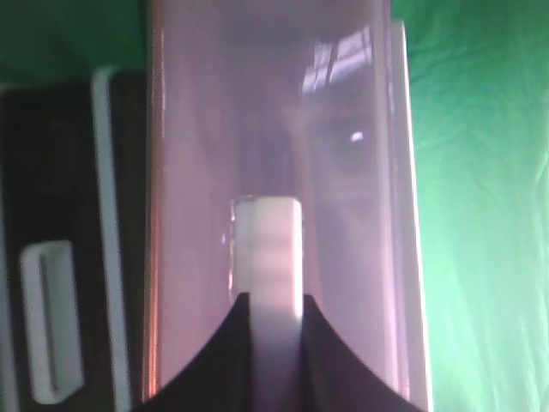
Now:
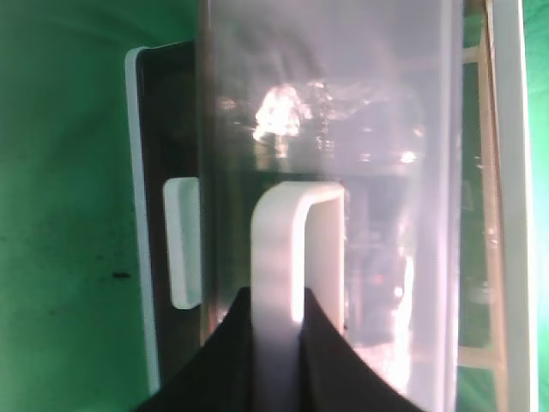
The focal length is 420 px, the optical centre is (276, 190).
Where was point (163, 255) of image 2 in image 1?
[27, 334]
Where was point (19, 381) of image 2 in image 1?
out of view
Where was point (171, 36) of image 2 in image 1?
[51, 73]
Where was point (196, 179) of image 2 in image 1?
[68, 243]
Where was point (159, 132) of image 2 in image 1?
[24, 186]
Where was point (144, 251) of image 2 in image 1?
[3, 331]
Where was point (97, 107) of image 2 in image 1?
out of view
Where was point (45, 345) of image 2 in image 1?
out of view
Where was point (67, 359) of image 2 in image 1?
out of view
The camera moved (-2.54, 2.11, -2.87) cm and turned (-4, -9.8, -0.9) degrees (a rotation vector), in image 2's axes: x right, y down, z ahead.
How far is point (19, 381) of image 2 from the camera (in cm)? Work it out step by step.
Match in image 1: out of view, so can't triangulate
Estimated depth ≈ 25.5 cm
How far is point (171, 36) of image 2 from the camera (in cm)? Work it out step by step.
Match in image 1: (51, 73)
Lens distortion: small
With the camera's turn undone = (51, 73) rotated by (4, 9.8, 0.9) degrees = (135, 48)
Parallax in x = 135 − 171 = -36 px
Pixels from centre = 135 − 276 = -141 px
Depth = (focal length × move right − pixels from centre × move ahead) ÷ parallax = (420 × (-2.54) − (-141) × (-2.87)) ÷ (-36) = (-1066.8 − 404.67) ÷ (-36) = -1471.47 ÷ (-36) = 40.9 cm
